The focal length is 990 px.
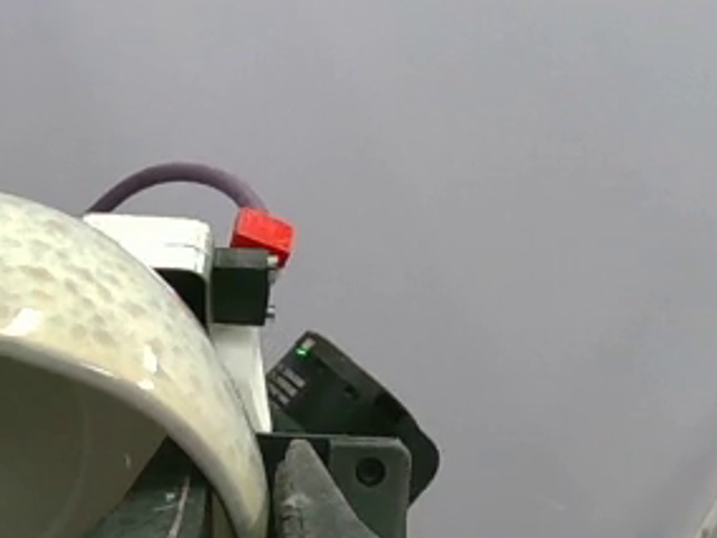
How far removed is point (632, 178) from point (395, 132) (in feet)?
0.613

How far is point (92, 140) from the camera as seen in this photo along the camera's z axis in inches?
25.44

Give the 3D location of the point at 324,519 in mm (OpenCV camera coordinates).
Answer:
(-4, 27, 106)

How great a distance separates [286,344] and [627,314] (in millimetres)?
264

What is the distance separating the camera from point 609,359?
2.530 feet

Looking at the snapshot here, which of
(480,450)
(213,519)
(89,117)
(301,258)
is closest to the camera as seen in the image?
(213,519)

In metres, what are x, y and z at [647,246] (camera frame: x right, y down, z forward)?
(0.215, -0.016, 0.769)

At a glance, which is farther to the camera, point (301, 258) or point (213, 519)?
point (301, 258)

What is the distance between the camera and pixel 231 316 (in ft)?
0.906

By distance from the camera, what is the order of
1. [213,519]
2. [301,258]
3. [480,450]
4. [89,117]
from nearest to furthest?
[213,519]
[89,117]
[301,258]
[480,450]

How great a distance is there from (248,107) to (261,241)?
1.321ft

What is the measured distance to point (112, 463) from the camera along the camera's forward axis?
159mm

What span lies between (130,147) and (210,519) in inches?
22.09

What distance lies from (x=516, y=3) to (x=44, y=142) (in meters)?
0.339

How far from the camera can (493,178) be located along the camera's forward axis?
727 millimetres

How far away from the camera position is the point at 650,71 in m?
0.753

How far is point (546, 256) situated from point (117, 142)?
0.320 m

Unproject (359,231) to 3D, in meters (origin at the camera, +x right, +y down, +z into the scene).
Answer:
(0.000, -0.026, 0.703)

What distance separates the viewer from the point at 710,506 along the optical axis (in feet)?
2.666

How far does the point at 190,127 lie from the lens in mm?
663

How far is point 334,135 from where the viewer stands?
0.690 meters

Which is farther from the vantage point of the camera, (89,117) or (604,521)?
(604,521)
